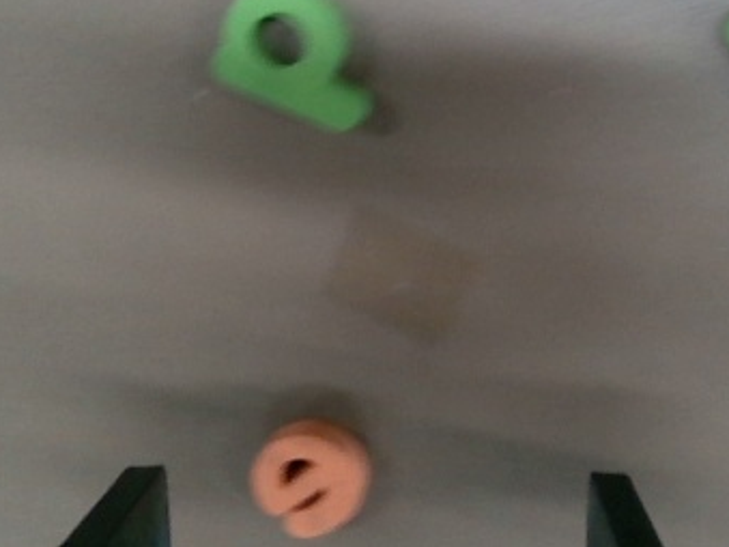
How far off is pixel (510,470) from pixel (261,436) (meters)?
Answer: 0.06
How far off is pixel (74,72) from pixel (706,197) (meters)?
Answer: 0.14
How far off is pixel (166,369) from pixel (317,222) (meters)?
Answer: 0.05
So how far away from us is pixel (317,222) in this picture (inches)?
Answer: 7
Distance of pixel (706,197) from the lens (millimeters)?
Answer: 169
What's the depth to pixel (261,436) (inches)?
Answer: 8
